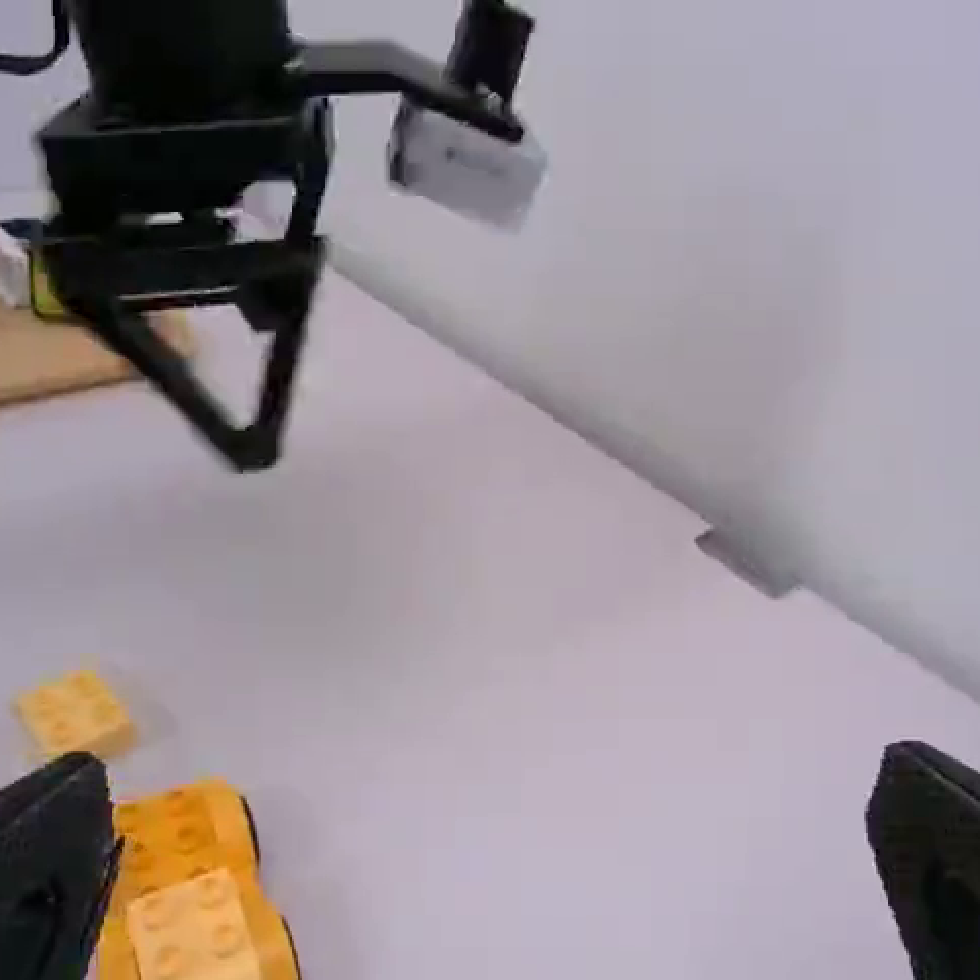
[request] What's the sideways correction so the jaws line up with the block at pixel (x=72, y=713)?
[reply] 7 in to the left, roughly.
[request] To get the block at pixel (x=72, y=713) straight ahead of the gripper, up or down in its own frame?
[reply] It's down in the gripper's frame.
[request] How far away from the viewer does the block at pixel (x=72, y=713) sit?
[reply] 12 in from the camera.
